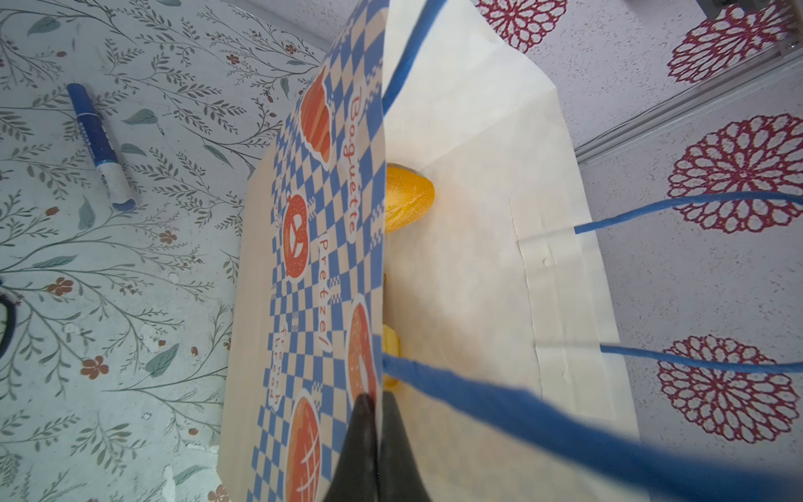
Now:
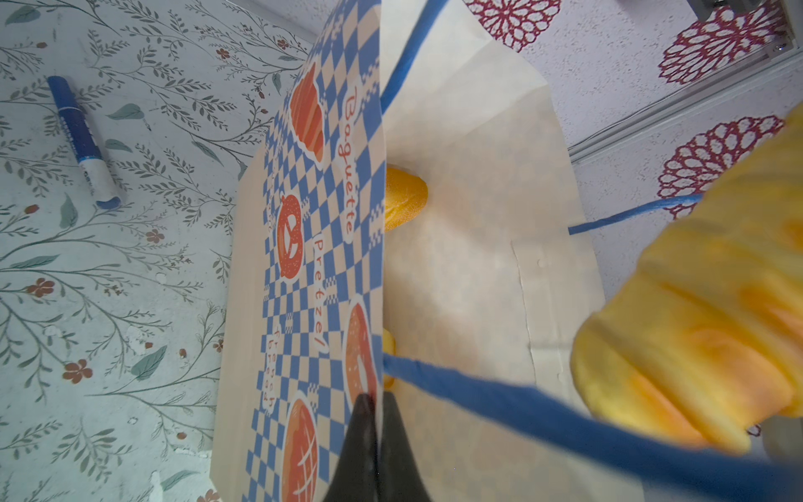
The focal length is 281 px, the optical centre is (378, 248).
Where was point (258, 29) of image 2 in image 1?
[267, 35]
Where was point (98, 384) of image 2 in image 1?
[114, 380]
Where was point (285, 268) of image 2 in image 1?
[290, 267]
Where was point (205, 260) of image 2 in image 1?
[216, 260]
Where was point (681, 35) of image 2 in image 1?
[691, 34]
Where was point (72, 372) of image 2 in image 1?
[89, 369]
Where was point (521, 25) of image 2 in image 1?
[527, 26]
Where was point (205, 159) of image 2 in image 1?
[215, 162]
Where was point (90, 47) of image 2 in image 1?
[107, 55]
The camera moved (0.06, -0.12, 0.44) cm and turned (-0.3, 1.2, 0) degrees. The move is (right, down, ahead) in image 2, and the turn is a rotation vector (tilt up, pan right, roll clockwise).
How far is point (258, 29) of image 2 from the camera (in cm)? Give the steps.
Match in image 1: (267, 35)
Lens distortion: small, but non-square pixels can throw off triangulation
Depth ≈ 41.3 cm
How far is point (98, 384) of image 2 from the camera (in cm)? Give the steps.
Match in image 1: (114, 380)
Lens distortion: small
With the camera's turn undone = (114, 380) rotated by (0.3, -1.2, 0) degrees = (103, 381)
Parallax in x = 103 − 98 = 5 px, too small to triangulate
Depth ≈ 25.1 cm
